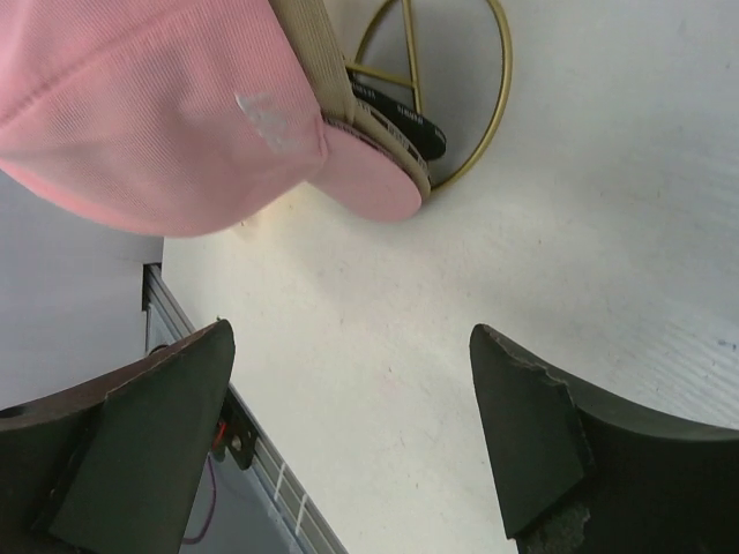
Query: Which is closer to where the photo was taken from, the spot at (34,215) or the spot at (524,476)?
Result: The closer one is the spot at (524,476).
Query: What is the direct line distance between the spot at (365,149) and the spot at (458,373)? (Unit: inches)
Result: roughly 6.6 inches
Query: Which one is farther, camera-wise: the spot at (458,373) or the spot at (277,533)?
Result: The spot at (277,533) lies farther out.
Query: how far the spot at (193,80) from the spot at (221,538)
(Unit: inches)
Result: About 28.6 inches apart.
